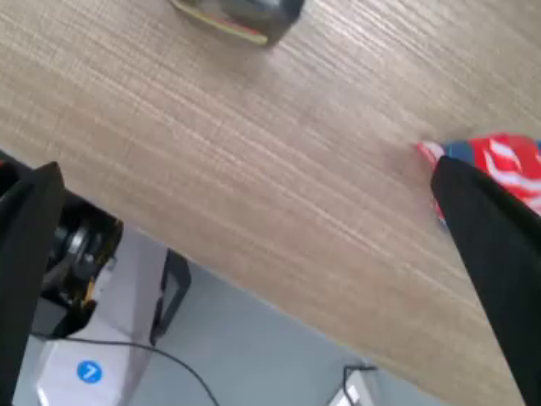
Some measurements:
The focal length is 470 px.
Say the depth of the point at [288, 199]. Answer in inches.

About 11.0 in from the camera.

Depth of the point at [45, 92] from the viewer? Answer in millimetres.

It's roughly 255 mm from the lens.

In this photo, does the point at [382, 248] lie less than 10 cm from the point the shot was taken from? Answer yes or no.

No.

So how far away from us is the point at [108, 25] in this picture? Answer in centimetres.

It's about 24.9 cm away.

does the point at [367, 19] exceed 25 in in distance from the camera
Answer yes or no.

No.

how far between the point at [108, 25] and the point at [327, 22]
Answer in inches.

It comes to 4.7 in.

